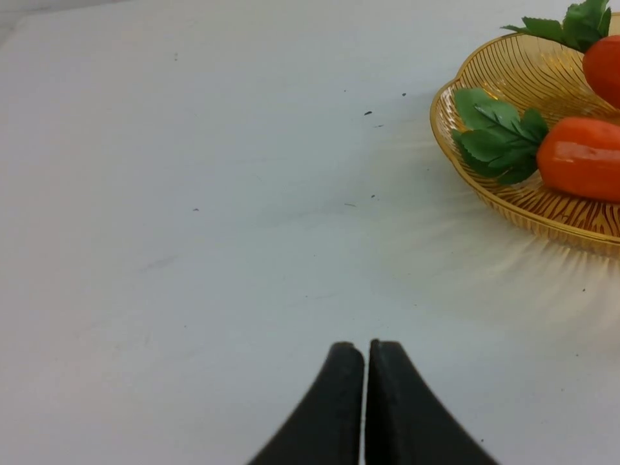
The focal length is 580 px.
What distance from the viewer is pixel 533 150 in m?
0.309

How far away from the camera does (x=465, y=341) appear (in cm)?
26.8

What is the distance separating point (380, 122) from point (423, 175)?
0.235 feet

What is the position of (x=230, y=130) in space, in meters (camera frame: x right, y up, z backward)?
(-0.057, 0.074, -0.431)

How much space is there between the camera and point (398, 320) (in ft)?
0.923

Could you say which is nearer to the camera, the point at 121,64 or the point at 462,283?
the point at 462,283

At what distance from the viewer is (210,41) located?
556mm

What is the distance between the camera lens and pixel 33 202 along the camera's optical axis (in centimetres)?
39.0

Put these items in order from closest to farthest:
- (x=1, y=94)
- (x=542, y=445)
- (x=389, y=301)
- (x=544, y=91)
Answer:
1. (x=542, y=445)
2. (x=389, y=301)
3. (x=544, y=91)
4. (x=1, y=94)

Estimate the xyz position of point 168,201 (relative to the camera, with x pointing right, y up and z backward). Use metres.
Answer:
(-0.088, 0.020, -0.375)

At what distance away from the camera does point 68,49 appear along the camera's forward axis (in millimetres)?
573

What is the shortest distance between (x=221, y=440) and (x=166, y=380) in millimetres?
43

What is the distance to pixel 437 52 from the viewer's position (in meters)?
0.496

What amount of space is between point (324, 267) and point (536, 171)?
0.455 ft

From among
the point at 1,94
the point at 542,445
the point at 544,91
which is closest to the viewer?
the point at 542,445

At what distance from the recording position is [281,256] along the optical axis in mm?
325

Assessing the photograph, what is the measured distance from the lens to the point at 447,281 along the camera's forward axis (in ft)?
0.974

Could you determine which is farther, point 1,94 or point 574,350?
point 1,94

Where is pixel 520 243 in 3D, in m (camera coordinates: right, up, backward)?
(0.115, -0.006, -0.311)

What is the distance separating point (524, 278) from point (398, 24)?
1.100ft

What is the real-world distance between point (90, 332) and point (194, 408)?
0.248 ft

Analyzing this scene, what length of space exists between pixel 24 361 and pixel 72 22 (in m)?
0.449
